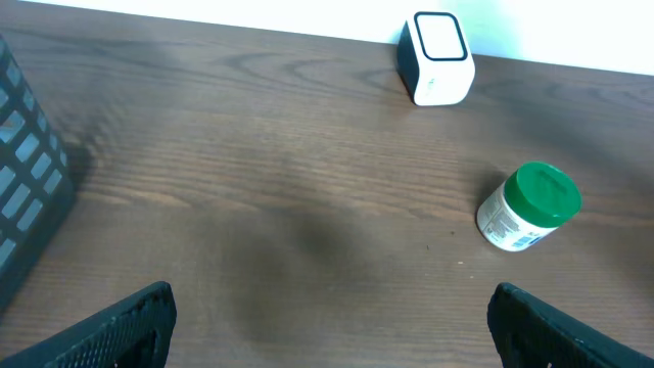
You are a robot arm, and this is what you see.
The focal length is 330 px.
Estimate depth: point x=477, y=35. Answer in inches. about 22.8 in
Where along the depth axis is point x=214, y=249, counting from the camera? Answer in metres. about 0.328 m
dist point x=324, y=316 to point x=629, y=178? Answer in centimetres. about 48.6 cm
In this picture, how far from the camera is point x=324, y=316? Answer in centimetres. about 30.7 cm
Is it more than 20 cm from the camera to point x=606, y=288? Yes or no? yes
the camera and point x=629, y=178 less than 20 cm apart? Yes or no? no
